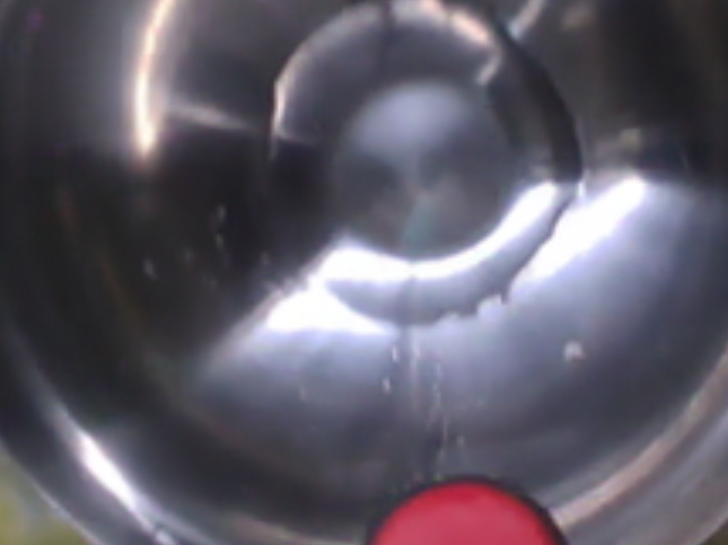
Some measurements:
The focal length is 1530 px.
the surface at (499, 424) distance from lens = 21 in.
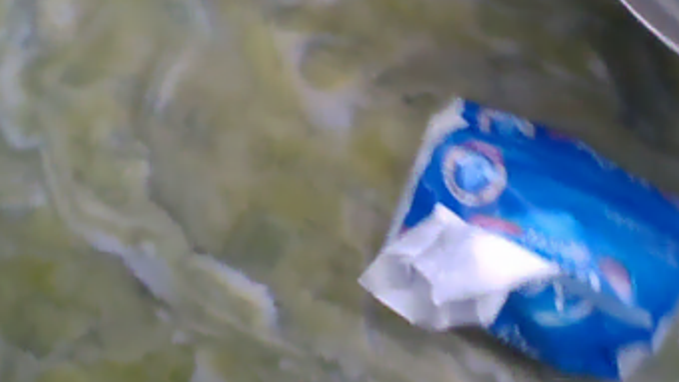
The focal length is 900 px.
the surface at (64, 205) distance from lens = 20 in.
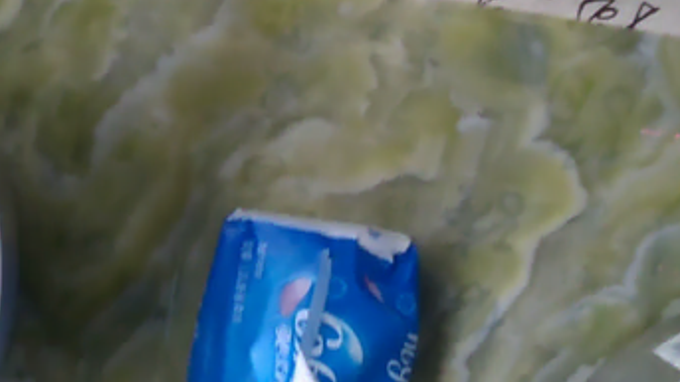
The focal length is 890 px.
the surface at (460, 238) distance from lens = 18 in.
